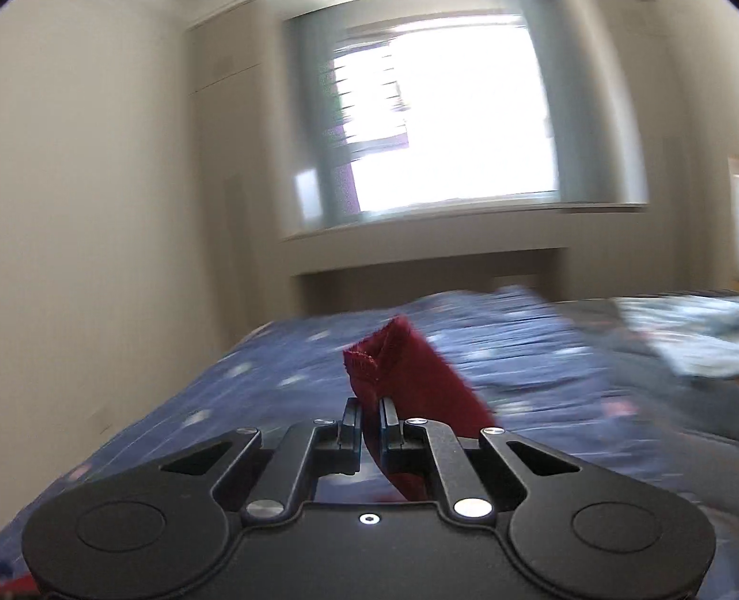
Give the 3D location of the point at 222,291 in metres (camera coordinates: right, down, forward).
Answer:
(-0.857, -0.057, 1.970)

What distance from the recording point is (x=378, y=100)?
2104 mm

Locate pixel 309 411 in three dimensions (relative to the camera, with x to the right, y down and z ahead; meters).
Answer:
(-0.112, 0.206, 0.635)

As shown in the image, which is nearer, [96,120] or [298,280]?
[96,120]

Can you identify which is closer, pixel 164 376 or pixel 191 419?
pixel 191 419

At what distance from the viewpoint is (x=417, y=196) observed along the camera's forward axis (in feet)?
6.971

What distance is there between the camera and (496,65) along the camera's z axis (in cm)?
184.8

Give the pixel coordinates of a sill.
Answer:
[460,207]

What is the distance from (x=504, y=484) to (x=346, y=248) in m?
1.726

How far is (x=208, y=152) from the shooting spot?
1785 mm

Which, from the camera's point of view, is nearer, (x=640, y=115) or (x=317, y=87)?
(x=640, y=115)

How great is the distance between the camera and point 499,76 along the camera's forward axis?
186.1cm

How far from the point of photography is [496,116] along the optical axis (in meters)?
1.923

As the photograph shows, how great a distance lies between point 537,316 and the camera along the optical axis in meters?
0.858

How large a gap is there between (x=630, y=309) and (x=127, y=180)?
208.1 cm

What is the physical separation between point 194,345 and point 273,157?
42.47 inches

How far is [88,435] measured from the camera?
101.2 cm

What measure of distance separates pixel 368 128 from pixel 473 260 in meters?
1.145
